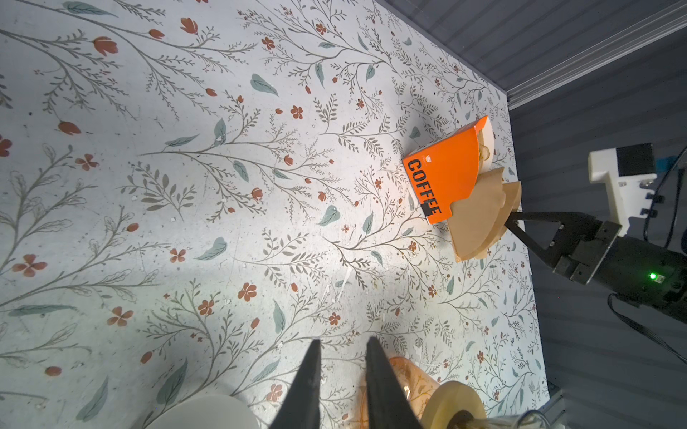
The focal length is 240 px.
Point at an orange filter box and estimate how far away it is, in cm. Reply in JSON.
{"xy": [444, 167], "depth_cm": 34.0}
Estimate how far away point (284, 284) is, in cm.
25.8
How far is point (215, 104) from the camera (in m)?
0.246
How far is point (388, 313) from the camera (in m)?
0.329
